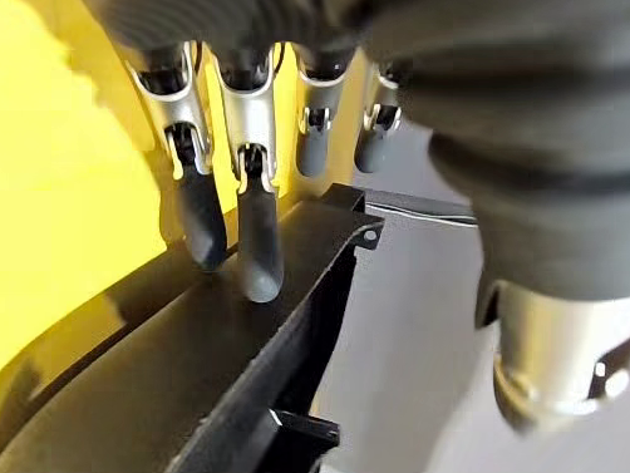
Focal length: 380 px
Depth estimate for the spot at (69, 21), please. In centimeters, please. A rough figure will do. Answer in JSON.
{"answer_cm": 9}
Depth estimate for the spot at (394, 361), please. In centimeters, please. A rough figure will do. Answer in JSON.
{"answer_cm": 80}
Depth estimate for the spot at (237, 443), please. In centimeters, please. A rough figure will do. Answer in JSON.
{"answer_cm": 20}
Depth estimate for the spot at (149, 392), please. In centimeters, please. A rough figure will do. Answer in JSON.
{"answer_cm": 9}
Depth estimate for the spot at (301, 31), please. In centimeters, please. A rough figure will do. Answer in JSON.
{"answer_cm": 7}
